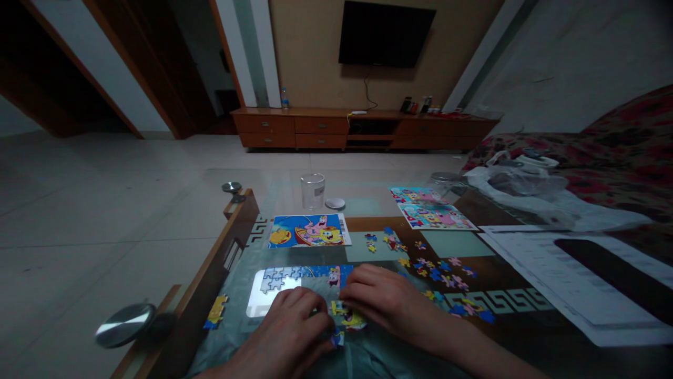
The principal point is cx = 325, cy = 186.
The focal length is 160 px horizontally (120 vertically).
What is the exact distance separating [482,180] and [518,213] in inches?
5.68

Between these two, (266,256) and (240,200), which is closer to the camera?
(266,256)

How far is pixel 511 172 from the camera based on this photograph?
45.3cm

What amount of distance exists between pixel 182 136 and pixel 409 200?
8.211 ft

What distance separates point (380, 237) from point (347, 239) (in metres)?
0.073

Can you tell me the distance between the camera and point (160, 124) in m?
1.682

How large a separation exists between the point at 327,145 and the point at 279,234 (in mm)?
1403

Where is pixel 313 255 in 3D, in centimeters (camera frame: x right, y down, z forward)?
(-3.0, 22.5, 40.6)

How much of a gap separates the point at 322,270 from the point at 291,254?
0.498 feet

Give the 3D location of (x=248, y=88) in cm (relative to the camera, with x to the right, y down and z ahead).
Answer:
(-67.4, -115.0, 144.1)

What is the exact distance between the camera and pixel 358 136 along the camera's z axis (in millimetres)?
1580

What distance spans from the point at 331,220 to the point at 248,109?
70.19 inches

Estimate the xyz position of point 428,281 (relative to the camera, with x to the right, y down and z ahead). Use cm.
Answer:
(17.2, 20.8, 27.4)

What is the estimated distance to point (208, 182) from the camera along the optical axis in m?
1.117

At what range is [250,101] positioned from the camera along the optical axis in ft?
4.971

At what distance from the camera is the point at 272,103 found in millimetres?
1561

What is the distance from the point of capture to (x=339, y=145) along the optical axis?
5.234 feet

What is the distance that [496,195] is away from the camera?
47.2 centimetres

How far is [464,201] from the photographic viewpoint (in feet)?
1.968
